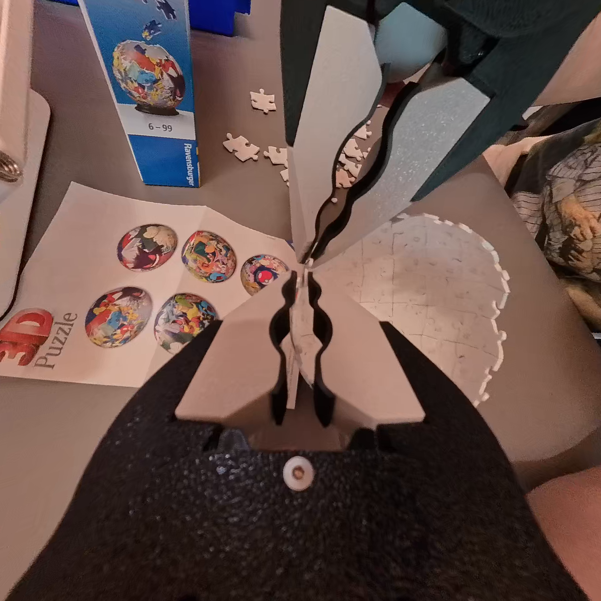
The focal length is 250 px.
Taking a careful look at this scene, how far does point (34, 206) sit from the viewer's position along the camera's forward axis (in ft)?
0.627

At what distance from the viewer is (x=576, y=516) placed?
0.179 metres

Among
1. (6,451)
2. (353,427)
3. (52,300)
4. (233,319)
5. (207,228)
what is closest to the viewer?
(353,427)

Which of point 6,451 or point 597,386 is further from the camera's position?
point 597,386

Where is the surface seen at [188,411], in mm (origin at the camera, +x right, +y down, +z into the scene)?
(-29, 29, 65)

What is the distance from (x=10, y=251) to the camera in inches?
6.80

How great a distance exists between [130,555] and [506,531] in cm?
6.5

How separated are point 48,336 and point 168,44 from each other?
19.1 centimetres

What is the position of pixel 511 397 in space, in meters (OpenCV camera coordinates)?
(0.212, 0.098, 0.254)

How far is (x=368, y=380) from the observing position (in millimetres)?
74

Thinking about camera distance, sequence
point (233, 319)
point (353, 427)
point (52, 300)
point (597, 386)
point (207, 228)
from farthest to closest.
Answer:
1. point (597, 386)
2. point (207, 228)
3. point (52, 300)
4. point (233, 319)
5. point (353, 427)

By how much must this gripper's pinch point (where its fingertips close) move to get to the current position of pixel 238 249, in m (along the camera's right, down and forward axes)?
(-0.056, -0.032, 0.074)

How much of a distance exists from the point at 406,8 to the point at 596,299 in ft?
1.396

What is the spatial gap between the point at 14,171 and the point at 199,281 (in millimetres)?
118

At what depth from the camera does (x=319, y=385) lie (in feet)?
0.236

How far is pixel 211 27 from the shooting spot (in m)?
0.316

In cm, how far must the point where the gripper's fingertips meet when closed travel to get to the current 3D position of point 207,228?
12.1

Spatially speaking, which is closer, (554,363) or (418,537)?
(418,537)

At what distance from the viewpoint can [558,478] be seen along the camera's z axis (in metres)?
0.215

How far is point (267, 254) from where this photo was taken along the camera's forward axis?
0.766 feet

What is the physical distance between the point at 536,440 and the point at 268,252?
31.5 cm

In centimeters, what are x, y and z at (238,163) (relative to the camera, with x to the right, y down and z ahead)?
(-6.4, -14.2, 26.1)

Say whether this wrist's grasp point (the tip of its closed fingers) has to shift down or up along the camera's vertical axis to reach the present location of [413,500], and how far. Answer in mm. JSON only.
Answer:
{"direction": "down", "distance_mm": 51}

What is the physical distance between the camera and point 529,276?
0.331 meters

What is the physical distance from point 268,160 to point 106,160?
0.487ft

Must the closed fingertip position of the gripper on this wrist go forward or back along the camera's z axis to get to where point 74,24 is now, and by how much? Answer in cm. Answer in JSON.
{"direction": "forward", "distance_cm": 11.2}

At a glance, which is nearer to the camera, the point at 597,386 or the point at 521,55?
the point at 521,55
